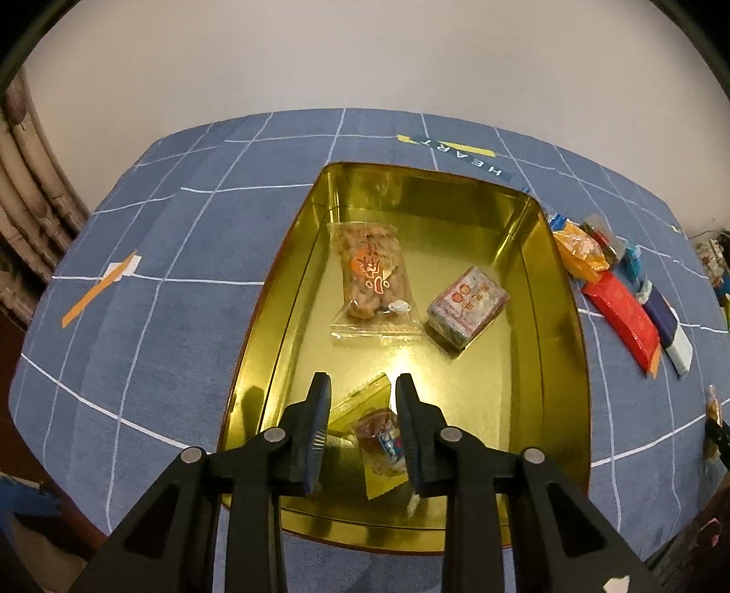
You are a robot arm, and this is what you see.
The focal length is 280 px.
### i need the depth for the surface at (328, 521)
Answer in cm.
12.0 cm

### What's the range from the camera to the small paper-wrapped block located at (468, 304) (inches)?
6.5 in

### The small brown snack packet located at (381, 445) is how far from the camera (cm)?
12.4 cm

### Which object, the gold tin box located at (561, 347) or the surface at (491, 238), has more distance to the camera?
the surface at (491, 238)

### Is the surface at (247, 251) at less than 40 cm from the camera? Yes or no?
yes

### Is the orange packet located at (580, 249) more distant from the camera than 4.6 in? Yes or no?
yes

